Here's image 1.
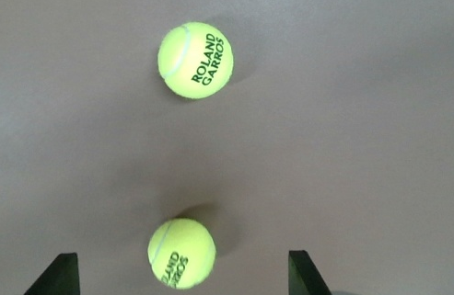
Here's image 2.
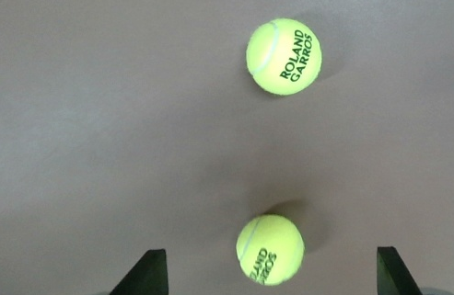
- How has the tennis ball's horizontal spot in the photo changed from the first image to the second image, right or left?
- right
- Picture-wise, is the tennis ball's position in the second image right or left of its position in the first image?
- right
